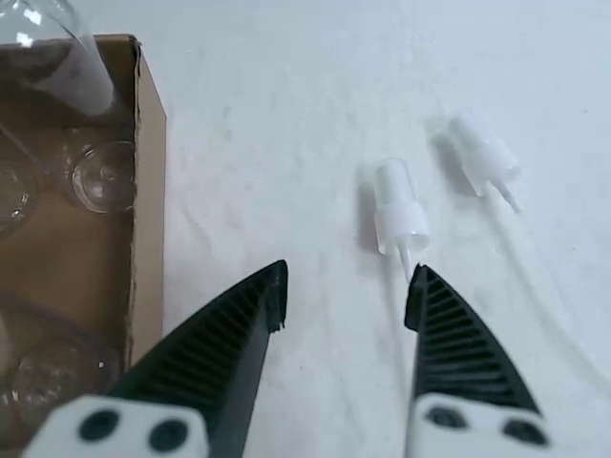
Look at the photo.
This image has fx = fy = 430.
1. How far do you reckon point (228, 325) is from the box wall located at (146, 191)?
(a) 5.1 in
(b) 3.2 in
b
2. Now determine: point (504, 107) or the box wall located at (146, 191), which is farther from the camera?
(a) point (504, 107)
(b) the box wall located at (146, 191)
a
3. How far from the camera would you say point (347, 325) is?
(a) 7.1 in
(b) 4.2 in
a
4. More than 9 in between the camera and point (228, 325)?
(a) No
(b) Yes
a
5. Give me the direct distance from point (504, 107) to point (475, 123).
(a) 1.5 in
(b) 3.7 in
(c) 2.4 in
a
